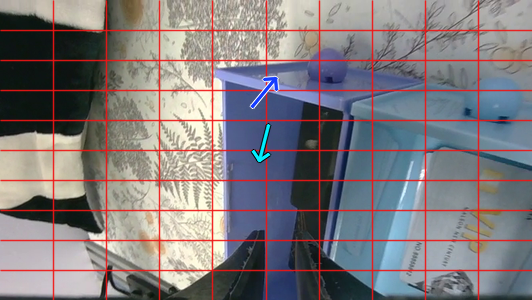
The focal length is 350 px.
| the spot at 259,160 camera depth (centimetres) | 20.7 |
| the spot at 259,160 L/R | left |
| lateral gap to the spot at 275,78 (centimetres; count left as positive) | 0.2 |
